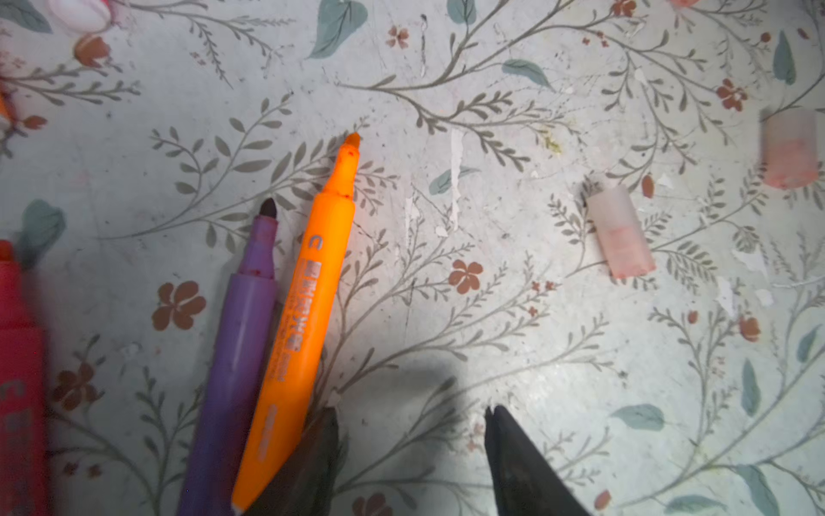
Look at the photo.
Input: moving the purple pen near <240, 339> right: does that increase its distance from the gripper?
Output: no
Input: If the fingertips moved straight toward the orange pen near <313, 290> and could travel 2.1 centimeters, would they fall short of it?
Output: yes
